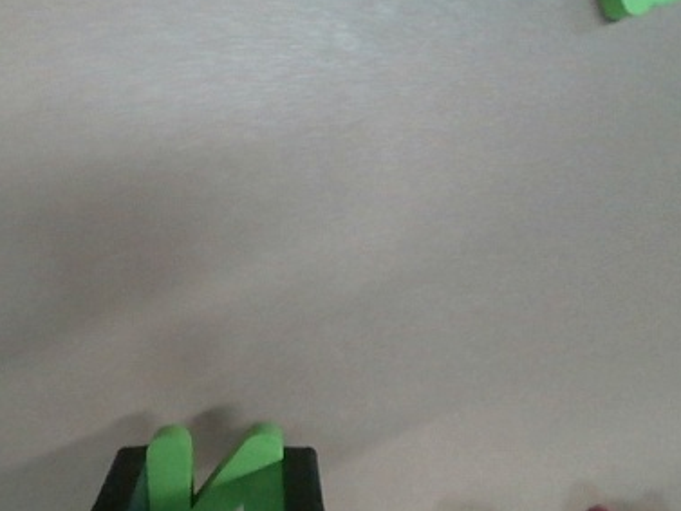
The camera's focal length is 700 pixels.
Give an estimate of the distance between the spot at column 311, row 157 and the spot at column 365, row 399.
Options: 6.4 cm | 13.1 cm
6.4 cm
How far is the spot at column 199, row 501 from where the picture was taken?
Options: 24.4 cm | 39.0 cm | 15.3 cm
15.3 cm
Work out how far the spot at column 362, row 445 is from the spot at column 373, row 69.
Options: 5.3 cm | 3.0 cm | 9.6 cm | 1.7 cm
9.6 cm
Can you tell if the spot at column 362, row 445 is closer to the camera than the spot at column 212, row 67?
Options: Yes | No
No
